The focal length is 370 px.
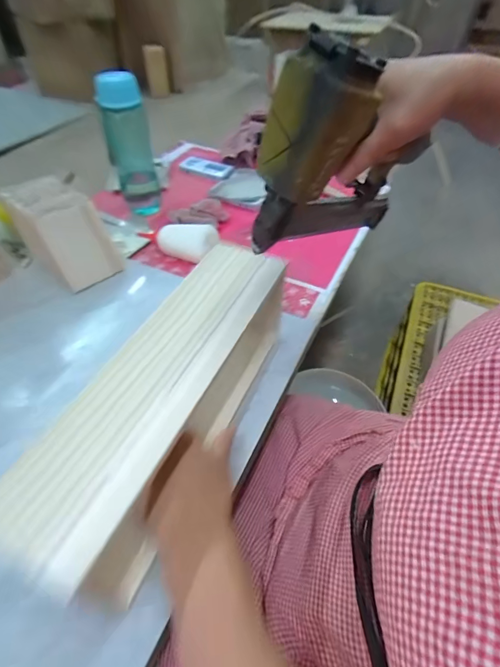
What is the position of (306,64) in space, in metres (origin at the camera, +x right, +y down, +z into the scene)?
(0.038, -0.177, 0.242)

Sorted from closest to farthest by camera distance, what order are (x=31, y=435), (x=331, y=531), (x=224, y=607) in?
(x=224, y=607), (x=331, y=531), (x=31, y=435)

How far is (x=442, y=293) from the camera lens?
1.161 metres

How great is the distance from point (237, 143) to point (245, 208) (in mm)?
297

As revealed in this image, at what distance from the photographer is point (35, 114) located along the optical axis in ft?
3.926

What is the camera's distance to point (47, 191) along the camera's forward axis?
0.542 metres

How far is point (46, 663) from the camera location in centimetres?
27.4

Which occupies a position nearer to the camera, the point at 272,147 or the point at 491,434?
the point at 491,434

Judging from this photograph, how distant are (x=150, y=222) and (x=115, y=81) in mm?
228

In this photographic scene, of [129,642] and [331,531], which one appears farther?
[331,531]

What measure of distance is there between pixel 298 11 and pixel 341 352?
1.153m

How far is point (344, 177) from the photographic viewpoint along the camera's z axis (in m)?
0.315

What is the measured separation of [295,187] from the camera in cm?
28.7

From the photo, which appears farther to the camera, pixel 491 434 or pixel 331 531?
pixel 331 531

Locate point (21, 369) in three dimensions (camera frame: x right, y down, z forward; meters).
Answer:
(-0.292, 0.046, 0.468)

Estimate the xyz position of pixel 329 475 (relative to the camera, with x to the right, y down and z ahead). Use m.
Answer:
(0.089, 0.159, 0.410)

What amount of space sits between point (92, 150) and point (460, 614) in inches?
44.45

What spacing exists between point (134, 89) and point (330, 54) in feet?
1.614

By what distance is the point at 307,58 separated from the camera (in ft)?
0.784

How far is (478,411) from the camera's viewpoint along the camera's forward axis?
7.37 inches

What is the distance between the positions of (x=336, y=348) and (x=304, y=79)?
120.0 cm

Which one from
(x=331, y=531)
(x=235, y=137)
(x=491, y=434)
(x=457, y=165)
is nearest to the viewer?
(x=491, y=434)

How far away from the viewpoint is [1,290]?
542mm
